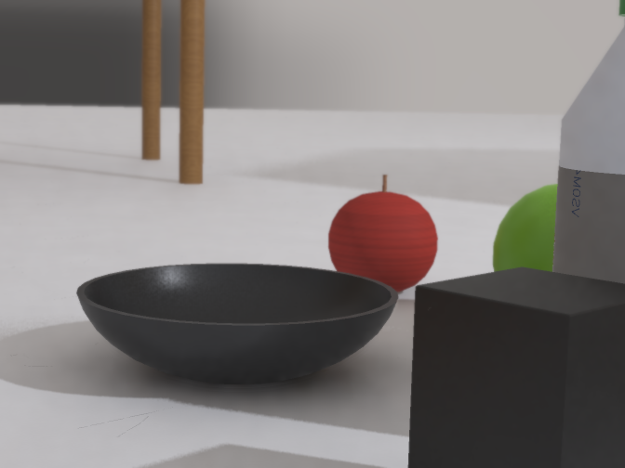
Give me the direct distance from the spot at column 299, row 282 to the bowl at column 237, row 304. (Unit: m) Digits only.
0.031

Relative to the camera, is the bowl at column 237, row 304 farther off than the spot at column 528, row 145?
No.

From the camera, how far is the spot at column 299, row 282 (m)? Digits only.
0.507

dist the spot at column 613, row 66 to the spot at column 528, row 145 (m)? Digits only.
2.006

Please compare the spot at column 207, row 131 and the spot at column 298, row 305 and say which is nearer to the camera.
spot at column 298, row 305

